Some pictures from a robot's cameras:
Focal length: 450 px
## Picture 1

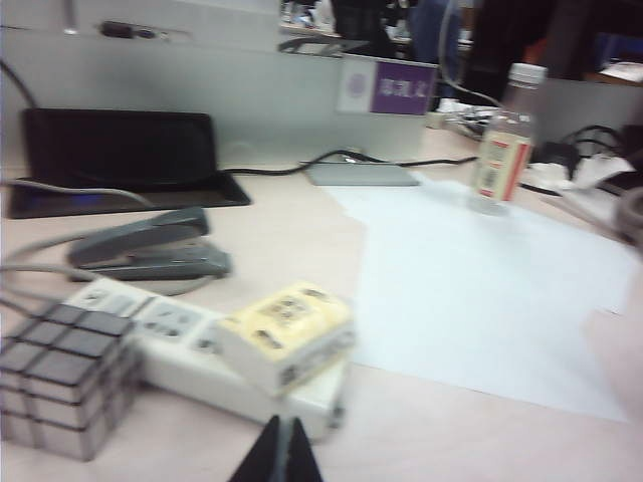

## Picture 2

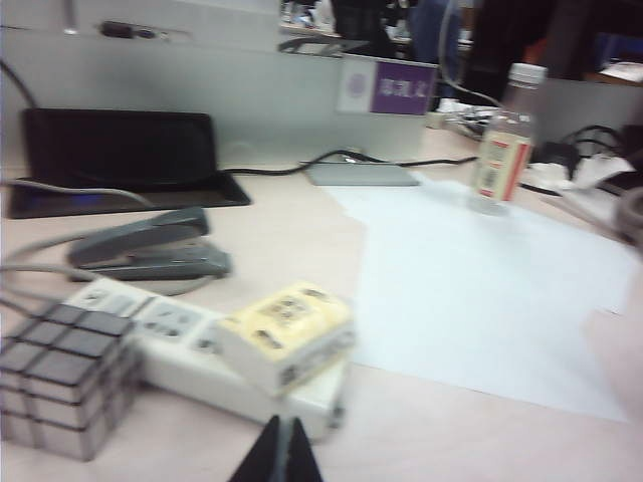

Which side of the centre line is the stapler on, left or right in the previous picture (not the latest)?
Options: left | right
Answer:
left
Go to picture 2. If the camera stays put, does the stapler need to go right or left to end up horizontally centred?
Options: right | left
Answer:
right
